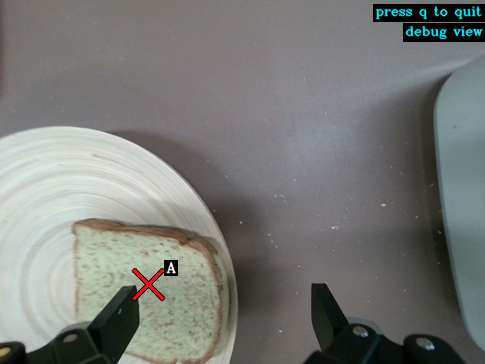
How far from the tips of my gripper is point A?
10.6 cm
